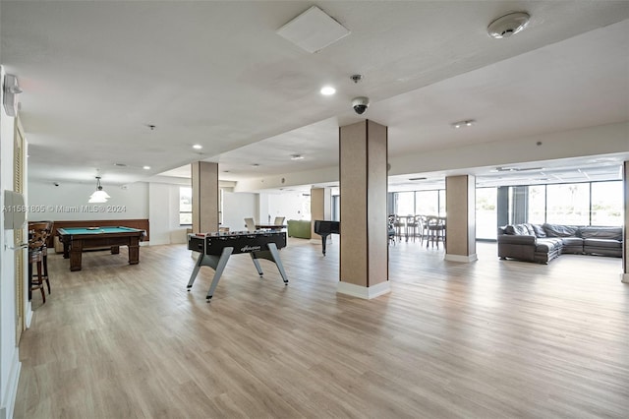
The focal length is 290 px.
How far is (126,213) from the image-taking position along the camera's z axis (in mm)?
10945

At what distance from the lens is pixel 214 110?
10.9ft

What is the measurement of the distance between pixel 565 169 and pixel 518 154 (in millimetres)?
2897

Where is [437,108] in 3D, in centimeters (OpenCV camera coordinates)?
(158, -129, 375)

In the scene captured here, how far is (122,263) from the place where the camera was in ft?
23.2

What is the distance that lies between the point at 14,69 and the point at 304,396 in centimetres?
326

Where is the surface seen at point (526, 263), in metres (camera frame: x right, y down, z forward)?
(5.10, 1.29, 7.07)

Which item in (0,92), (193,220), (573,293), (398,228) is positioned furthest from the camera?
(398,228)

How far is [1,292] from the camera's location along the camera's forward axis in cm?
178

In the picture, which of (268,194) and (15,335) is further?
(268,194)

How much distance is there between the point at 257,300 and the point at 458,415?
9.45 ft

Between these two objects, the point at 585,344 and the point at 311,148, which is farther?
the point at 311,148

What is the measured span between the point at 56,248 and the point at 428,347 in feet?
34.6

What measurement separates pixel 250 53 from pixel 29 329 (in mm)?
3670

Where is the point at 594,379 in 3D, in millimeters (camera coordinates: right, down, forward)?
(2070, 1255, 2176)

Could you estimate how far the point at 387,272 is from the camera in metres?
4.56

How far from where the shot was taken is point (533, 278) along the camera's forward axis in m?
5.43

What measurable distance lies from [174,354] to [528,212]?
40.9 ft

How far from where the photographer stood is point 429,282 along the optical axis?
511 centimetres

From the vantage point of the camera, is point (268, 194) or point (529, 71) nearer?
point (529, 71)

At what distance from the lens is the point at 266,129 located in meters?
4.03

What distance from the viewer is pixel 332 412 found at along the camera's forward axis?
1.84 m

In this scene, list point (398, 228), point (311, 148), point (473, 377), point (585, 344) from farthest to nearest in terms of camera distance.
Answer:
point (398, 228) > point (311, 148) > point (585, 344) > point (473, 377)
